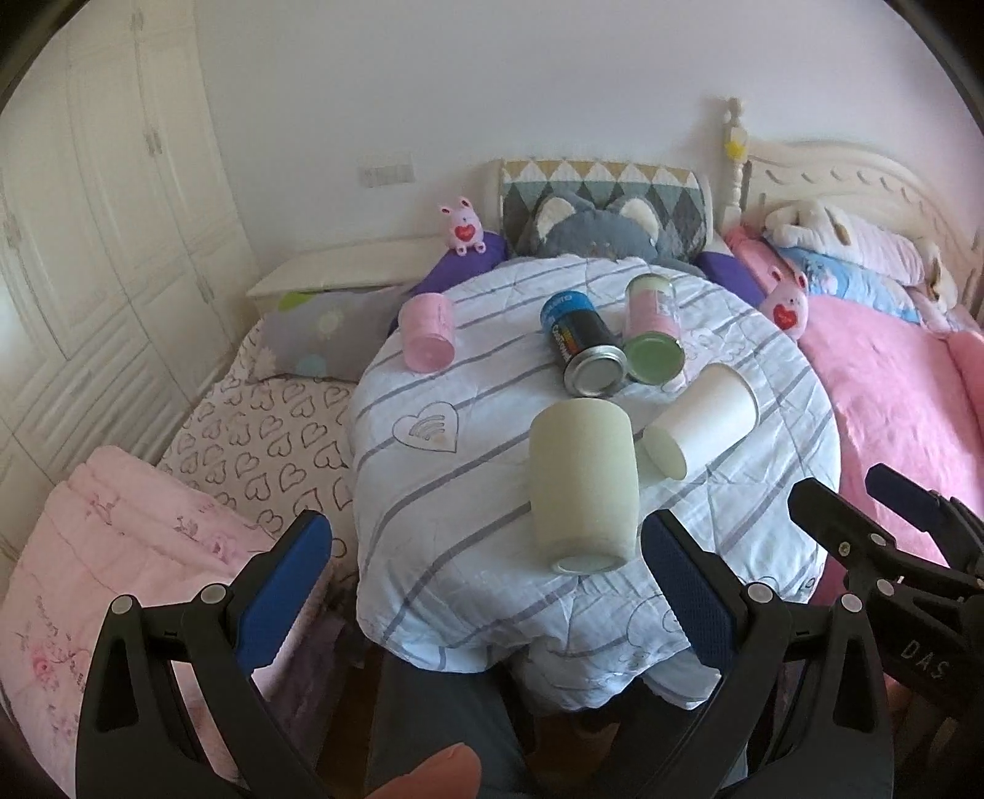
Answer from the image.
Q1. A vertical partition drawn in the image halfway between the pink cup at pixel [425, 314] and the green lid splits the picture in two. Which part holds the pink cup at pixel [425, 314]: right or left?
A1. Left.

Q2. If this photo were mirrored horizontally, which would appear on the right, the pink cup at pixel [425, 314] or the white paper cup at pixel [715, 412]?
A2. The pink cup.

Q3. When the green lid is dragged toward the photo's centre, which side of it trails, right or left?
A3. Right.

